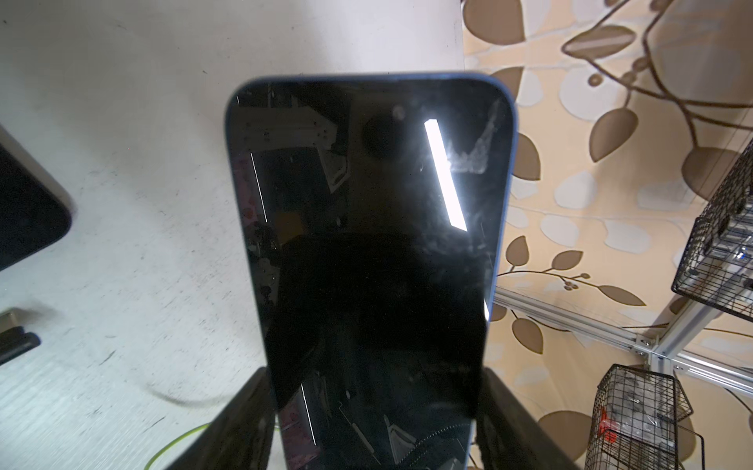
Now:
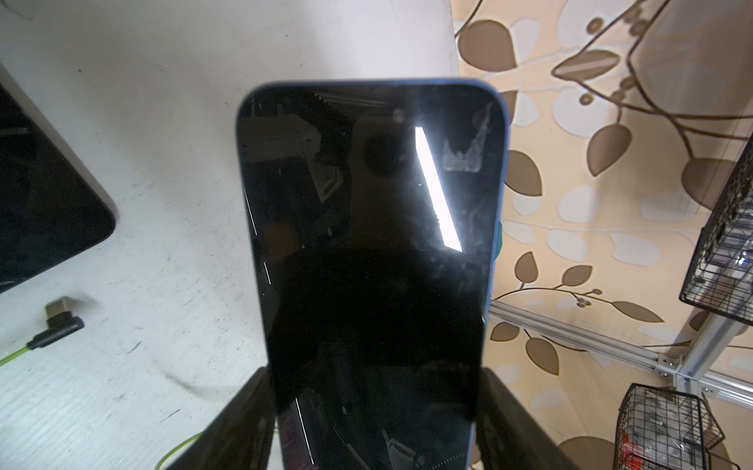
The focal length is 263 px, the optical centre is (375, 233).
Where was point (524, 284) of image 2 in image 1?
[514, 267]
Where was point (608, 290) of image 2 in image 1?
[596, 275]
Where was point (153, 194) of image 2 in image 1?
[119, 183]
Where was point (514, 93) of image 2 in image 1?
[520, 70]
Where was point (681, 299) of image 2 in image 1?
[673, 289]
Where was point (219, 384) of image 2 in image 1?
[208, 387]
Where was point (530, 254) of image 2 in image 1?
[522, 238]
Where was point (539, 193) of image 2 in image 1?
[537, 177]
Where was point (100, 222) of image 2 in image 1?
[52, 219]
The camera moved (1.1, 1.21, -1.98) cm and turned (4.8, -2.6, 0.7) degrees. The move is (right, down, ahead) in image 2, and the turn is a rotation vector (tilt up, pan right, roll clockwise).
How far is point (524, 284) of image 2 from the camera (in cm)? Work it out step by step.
In image 1: (514, 267)
Lens distortion: small
Without the rotation = (514, 267) rotated by (-4.8, 2.6, -0.7) degrees = (532, 289)
Parallax in x = 532 − 524 = 8 px, too small to triangulate
Depth ≈ 70.0 cm
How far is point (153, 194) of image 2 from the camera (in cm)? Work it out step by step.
In image 1: (119, 183)
Lens distortion: small
Without the rotation = (119, 183) rotated by (-4.8, 2.6, -0.7) degrees = (144, 210)
Parallax in y = 210 − 194 = 16 px
Pixels from centre = 210 − 233 = -23 px
Depth = (focal length × move down − pixels from centre × move ahead) / parallax = (263 × 1.21 − (-23) × (-1.98)) / 16 = (318.23 − 45.54) / 16 = 272.69 / 16 = 17.0 cm
